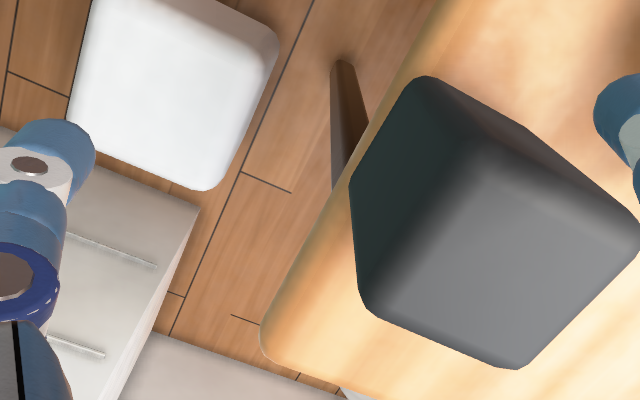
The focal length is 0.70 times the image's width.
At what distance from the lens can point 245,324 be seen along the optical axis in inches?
49.34

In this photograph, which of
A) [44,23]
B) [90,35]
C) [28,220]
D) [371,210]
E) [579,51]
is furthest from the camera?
[44,23]

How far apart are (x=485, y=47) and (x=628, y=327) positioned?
184 millimetres

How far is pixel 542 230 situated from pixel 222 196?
3.275 ft

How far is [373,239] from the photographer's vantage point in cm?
14.5

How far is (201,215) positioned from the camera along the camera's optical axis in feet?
3.61

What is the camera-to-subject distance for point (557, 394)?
0.928 ft

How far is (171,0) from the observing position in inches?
26.51

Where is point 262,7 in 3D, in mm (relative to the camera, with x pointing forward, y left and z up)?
(888, 112, 375)

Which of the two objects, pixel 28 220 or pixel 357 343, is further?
pixel 357 343

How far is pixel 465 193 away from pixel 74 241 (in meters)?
0.85

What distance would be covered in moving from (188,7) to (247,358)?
0.97 m

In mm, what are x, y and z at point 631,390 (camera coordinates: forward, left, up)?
(280, -191, -117)

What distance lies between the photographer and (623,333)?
26.0cm

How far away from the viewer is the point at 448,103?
0.15 m

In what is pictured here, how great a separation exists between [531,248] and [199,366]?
125.9cm

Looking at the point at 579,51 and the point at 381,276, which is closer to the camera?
the point at 381,276

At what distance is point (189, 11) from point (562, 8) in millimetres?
596

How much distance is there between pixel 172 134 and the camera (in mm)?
693

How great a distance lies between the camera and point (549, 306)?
13.2 cm

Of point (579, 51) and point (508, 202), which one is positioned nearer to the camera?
point (508, 202)

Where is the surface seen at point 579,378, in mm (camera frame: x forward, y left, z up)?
(276, -157, -108)

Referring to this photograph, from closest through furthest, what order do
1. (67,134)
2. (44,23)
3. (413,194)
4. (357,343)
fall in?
1. (67,134)
2. (413,194)
3. (357,343)
4. (44,23)
